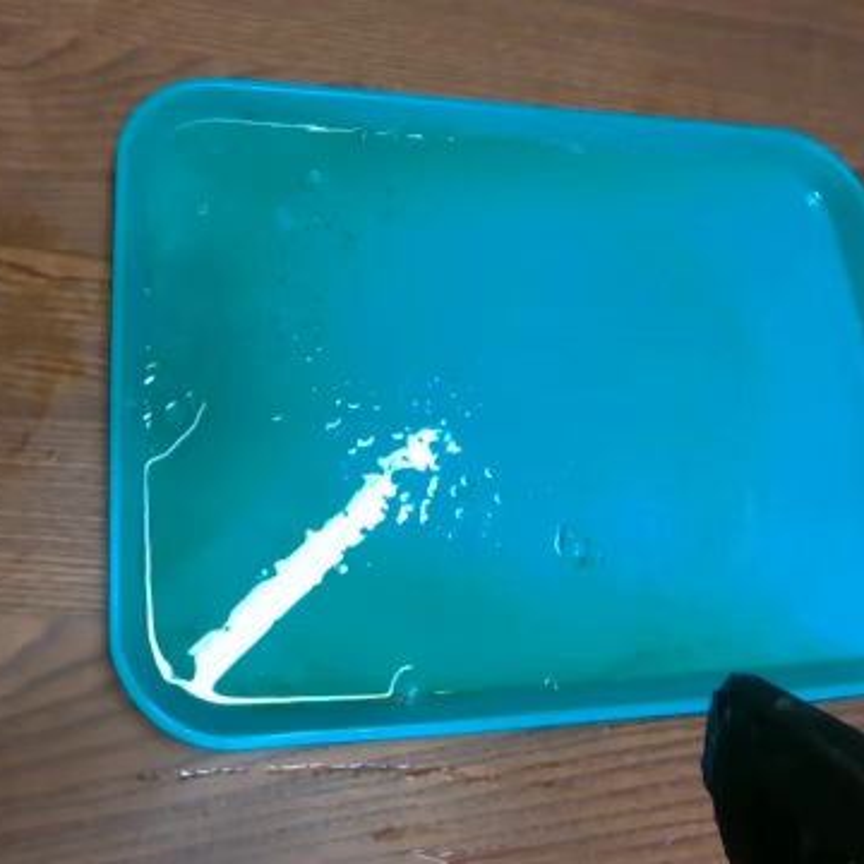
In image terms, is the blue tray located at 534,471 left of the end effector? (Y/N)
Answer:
N
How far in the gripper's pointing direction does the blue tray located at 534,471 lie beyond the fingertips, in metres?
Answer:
0.245 metres
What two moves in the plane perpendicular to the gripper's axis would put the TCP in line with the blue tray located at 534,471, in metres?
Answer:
right by 0.093 metres; down by 0.102 metres
